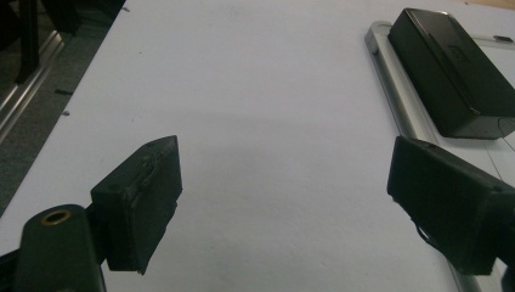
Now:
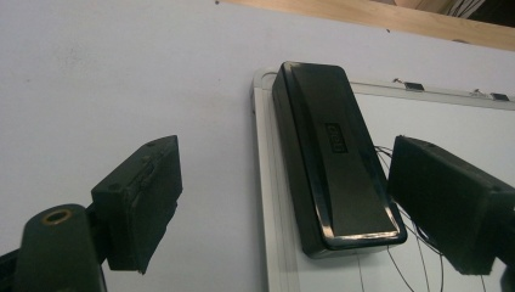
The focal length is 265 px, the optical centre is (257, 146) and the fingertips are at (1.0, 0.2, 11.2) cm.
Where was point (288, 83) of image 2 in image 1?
[412, 21]
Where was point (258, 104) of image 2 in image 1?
[380, 43]
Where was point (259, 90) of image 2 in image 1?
[378, 35]
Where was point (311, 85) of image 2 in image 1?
[431, 23]
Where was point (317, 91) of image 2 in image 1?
[436, 27]
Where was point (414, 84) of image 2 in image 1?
[504, 38]
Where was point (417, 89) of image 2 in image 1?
[505, 41]
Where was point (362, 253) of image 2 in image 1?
[487, 139]
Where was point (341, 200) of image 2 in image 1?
[478, 89]
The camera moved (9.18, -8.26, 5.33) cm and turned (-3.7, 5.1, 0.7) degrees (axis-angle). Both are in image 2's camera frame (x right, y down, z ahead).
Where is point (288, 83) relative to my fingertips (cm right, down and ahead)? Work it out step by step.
Same point in image 1: (412, 21)
Lens distortion: small
With the camera's turn undone = (412, 21) rotated by (3.7, -5.1, -0.7) degrees = (385, 4)
Shift in x = 385 − 288 = 97 px
Pixels from centre = 385 − 257 = 128 px
Depth = (focal length × move right − pixels from centre × move ahead) / shift = (265 × 9.18 − 128 × 5.33) / 97 = (2432.7 − 682.24) / 97 = 1750.46 / 97 = 18.0 cm
Right of the camera = (x − centre x) × depth / focal length = (288 − 257) × 18.0 / 265 = 2.1 cm
Down from the camera = (y − centre y) × depth / focal length = (83 − 146) × 18.0 / 265 = -4.3 cm
Offset = (right, down, depth) − fingertips = (2.1, -4.3, 18.0) − (1.0, 0.2, 11.2) = (1.1, -4.5, 6.8) cm
Between the fingers? no
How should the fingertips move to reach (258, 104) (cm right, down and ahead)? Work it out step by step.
Same point in image 1: (380, 43)
Lens distortion: small
With the camera's turn undone = (380, 43) rotated by (3.7, -5.1, -0.7) degrees = (354, 26)
Shift in x = 354 − 258 = 96 px
Pixels from centre = 354 − 257 = 97 px
Depth = (focal length × move right − pixels from centre × move ahead) / shift = (265 × 9.18 − 97 × 5.33) / 96 = (2432.7 − 517.01) / 96 = 1915.69 / 96 = 20.0 cm
Right of the camera = (x − centre x) × depth / focal length = (258 − 257) × 20.0 / 265 = 0.1 cm
Down from the camera = (y − centre y) × depth / focal length = (104 − 146) × 20.0 / 265 = -3.2 cm
Offset = (right, down, depth) − fingertips = (0.1, -3.2, 20.0) − (1.0, 0.2, 11.2) = (-0.9, -3.4, 8.8) cm
Between the fingers? no
